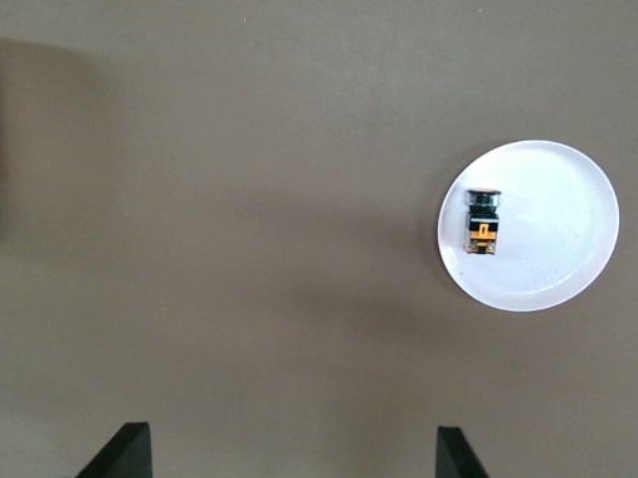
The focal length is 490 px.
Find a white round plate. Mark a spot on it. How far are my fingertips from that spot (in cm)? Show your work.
Where the fingertips would meet: pixel (298, 438), depth ≈ 16.4 cm
White round plate: pixel (558, 211), depth ≈ 51.5 cm
Ahead = object depth − fingertip depth = 51.5 − 16.4 = 35.1 cm
Right of the fingertips ≈ 25.3 cm
Down from the fingertips ≈ -11.2 cm
Straight-line distance = √(ahead² + right² + down²) = √(35.1² + 25.3² + (-11.2)²) = 44.7 cm
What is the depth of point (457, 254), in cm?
53.5
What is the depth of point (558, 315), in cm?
55.1
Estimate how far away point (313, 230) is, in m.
0.558
